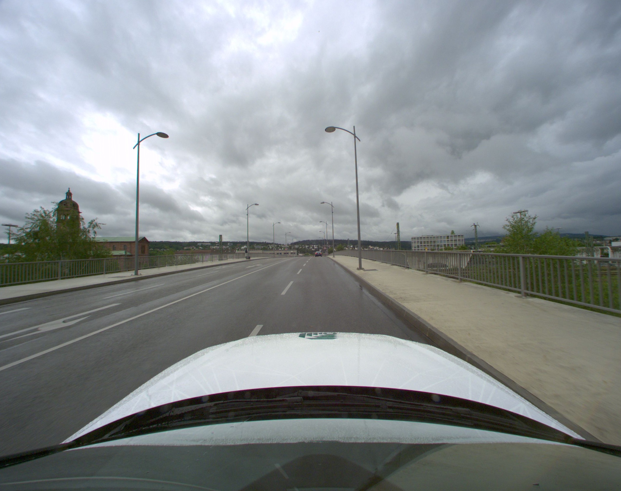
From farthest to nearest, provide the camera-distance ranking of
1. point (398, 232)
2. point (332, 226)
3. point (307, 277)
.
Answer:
point (398, 232) > point (332, 226) > point (307, 277)

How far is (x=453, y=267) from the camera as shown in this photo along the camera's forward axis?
8416 mm

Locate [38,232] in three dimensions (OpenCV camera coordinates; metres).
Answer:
(-23.17, -0.98, 19.48)

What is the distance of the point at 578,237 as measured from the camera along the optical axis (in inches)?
476

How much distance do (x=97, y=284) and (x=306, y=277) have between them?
29.0 ft

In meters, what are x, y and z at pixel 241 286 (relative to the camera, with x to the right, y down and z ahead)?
(-2.43, 1.39, 7.69)

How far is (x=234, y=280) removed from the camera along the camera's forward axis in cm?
941

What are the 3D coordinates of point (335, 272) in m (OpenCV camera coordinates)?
(1.09, 1.47, 12.18)

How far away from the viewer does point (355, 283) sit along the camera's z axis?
26.2 feet

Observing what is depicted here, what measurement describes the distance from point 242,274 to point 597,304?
15.6 meters

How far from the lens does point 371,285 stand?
770cm

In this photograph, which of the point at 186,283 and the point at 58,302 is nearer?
the point at 58,302

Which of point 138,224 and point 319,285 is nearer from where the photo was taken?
point 319,285

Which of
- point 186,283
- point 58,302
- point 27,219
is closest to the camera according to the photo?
point 58,302

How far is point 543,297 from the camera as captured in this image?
36.2ft

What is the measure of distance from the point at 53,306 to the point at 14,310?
2.24ft

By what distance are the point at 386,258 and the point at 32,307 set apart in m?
16.2

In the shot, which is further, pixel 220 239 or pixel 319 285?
pixel 220 239

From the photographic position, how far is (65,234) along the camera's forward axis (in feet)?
61.4

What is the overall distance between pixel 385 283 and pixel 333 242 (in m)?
29.4

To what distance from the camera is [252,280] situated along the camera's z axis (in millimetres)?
9506

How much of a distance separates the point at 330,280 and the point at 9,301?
9.29m

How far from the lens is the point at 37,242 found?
768 inches
